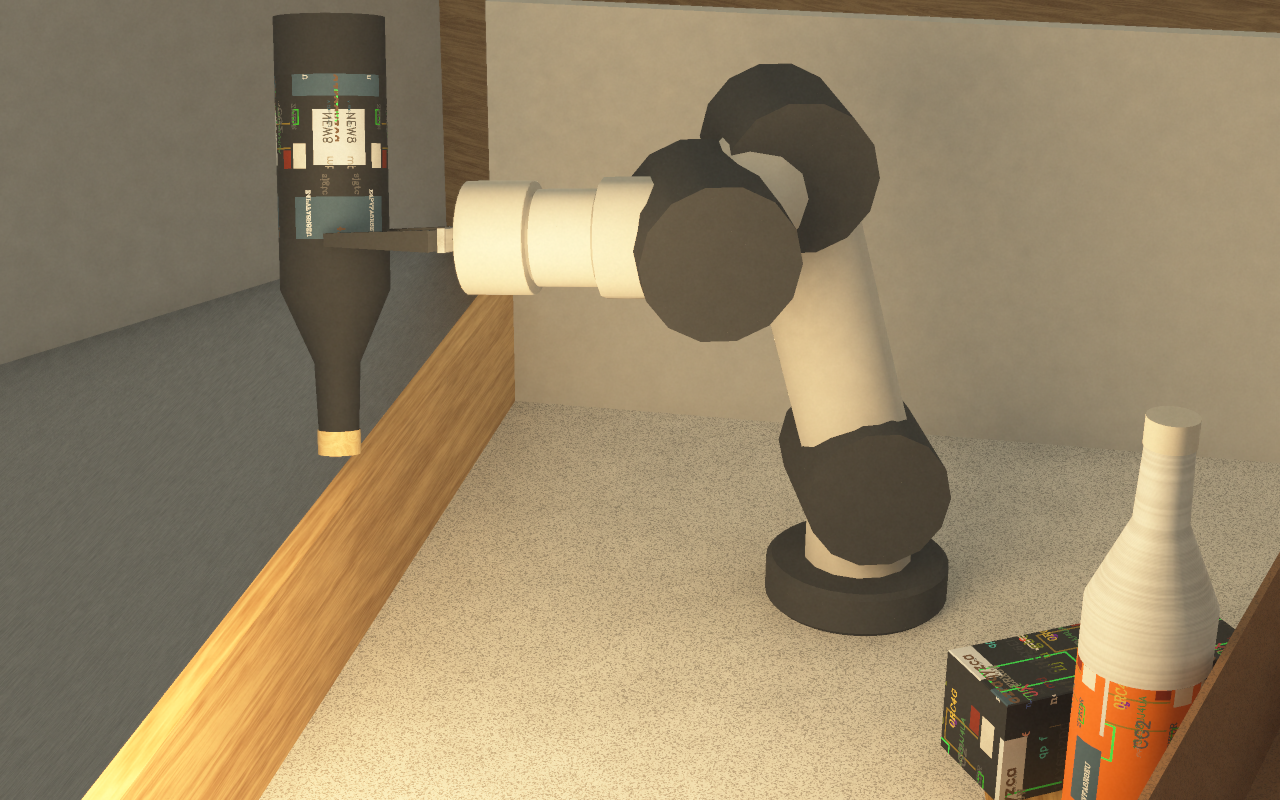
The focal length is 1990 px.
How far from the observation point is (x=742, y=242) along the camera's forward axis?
1268 millimetres

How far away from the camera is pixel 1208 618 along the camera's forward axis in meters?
1.111

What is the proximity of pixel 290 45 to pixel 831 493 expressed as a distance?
491 mm

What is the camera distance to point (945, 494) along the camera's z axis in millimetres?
1444

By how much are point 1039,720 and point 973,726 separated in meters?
0.048

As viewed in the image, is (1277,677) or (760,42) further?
(760,42)

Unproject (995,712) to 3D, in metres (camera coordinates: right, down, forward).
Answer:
(0.225, 0.198, 1.258)

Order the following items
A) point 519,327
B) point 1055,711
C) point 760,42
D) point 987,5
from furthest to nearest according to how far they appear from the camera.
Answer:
point 987,5 > point 519,327 > point 760,42 > point 1055,711

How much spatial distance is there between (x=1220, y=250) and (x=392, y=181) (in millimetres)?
3618

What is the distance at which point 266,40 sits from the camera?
4.688m

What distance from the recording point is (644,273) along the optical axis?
49.93 inches

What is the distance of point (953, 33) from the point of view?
1671 millimetres

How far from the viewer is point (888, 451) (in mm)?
1425

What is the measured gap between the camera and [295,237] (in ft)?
4.416

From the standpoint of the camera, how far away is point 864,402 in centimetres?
142.8

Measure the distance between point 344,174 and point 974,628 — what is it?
57.1 cm

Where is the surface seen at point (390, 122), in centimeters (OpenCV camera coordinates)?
(-63.3, -70.4, 504.9)

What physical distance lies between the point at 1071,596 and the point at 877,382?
0.252 m

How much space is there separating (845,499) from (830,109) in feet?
0.949

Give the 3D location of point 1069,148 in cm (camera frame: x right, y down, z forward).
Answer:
(36.5, -21.4, 169.0)

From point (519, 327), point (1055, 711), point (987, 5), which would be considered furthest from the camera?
point (987, 5)

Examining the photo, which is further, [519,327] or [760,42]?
[519,327]

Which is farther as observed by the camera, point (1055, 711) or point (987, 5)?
point (987, 5)
